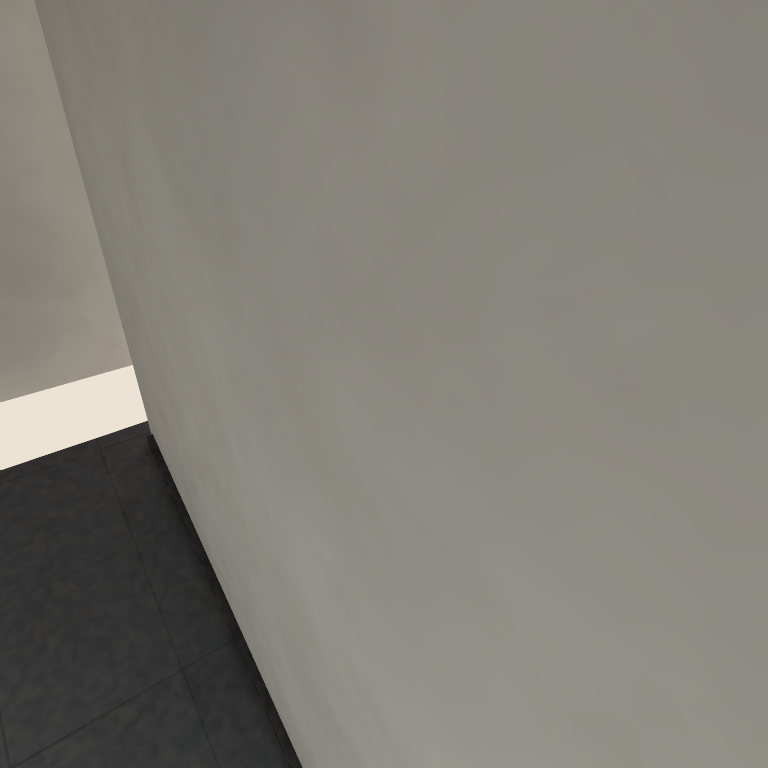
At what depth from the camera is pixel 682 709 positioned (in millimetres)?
255

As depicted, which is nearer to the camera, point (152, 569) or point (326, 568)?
point (326, 568)

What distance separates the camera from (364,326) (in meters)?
0.399

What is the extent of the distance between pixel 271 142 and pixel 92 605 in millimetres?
2166

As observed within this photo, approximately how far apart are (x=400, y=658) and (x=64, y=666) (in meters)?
1.879

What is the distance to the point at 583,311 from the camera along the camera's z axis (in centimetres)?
22.9

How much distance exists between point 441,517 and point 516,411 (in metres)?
0.142

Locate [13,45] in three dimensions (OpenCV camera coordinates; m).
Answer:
(-1.186, -1.084, 1.642)

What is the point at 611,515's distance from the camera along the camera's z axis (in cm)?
25.3

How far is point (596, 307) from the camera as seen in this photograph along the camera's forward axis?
22.2 centimetres

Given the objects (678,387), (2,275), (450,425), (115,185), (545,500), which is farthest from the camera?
(2,275)

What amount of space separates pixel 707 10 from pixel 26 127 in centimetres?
228.2

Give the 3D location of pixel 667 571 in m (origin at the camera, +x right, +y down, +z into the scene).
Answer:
(0.130, 0.086, 0.236)

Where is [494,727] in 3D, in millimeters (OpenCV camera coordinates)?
(94, 291, 434)

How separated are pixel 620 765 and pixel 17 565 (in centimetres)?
241.7

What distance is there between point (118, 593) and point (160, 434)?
2.115 feet

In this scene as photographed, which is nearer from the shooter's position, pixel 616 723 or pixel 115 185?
pixel 616 723

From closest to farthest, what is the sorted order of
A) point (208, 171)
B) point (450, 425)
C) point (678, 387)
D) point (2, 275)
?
point (678, 387) < point (450, 425) < point (208, 171) < point (2, 275)

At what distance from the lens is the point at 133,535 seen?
2205 millimetres

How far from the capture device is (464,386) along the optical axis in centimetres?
31.8

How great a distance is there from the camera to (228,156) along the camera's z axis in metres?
0.520

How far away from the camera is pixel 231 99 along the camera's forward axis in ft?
1.539

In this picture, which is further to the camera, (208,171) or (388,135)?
(208,171)
